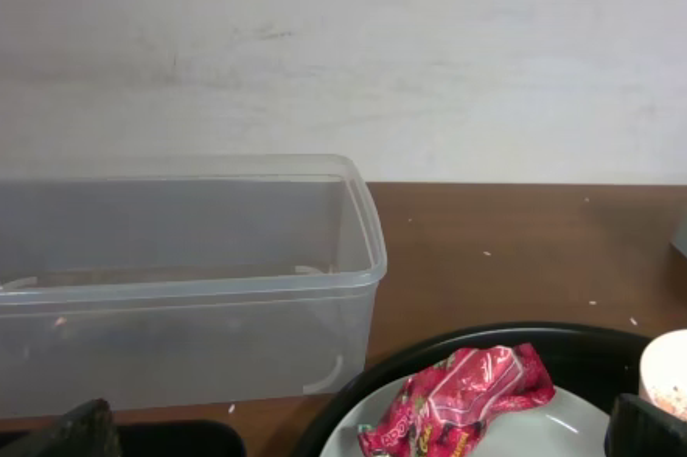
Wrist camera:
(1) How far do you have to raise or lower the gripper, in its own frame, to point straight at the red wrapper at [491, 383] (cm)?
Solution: down 11.7 cm
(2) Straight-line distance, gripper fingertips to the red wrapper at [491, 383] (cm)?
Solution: 19.9 cm
